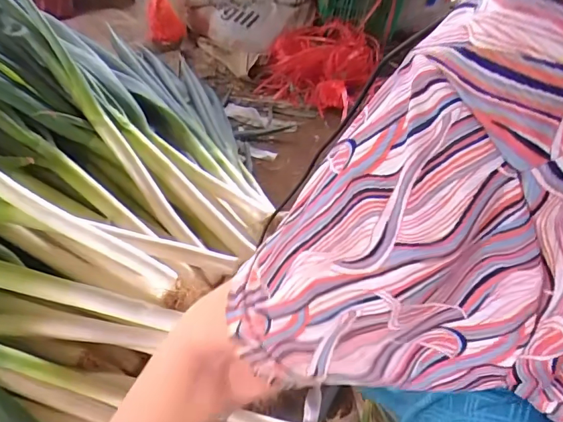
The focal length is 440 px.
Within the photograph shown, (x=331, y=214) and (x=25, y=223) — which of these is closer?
(x=331, y=214)

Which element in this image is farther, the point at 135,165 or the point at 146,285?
the point at 135,165

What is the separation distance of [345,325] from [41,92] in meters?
0.706

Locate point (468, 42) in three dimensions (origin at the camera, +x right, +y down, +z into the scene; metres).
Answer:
(0.074, -0.067, 0.174)

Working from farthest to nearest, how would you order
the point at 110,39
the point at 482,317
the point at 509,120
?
the point at 110,39, the point at 482,317, the point at 509,120

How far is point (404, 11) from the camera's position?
147.9 cm

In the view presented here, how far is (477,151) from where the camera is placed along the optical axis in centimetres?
16.8

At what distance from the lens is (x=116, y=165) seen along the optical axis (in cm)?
75.8

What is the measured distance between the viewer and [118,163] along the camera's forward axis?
0.757 metres

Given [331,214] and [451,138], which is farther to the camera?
[331,214]

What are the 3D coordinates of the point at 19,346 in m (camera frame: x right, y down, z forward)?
(-0.321, 0.166, 0.538)

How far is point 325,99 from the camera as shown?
1.399 meters

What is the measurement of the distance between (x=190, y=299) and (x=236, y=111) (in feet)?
2.965

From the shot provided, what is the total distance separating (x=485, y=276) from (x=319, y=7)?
1378 millimetres

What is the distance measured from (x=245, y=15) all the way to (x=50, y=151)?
3.581 feet

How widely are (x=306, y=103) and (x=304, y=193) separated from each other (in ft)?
3.870

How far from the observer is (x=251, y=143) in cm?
127.2

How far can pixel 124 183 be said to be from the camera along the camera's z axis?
762mm

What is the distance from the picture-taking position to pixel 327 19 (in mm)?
1440

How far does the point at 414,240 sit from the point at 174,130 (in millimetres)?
801

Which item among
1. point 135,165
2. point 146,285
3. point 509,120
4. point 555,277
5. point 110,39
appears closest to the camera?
point 509,120

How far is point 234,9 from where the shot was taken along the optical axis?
1.706 m

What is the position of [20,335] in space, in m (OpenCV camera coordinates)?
(-0.321, 0.154, 0.539)
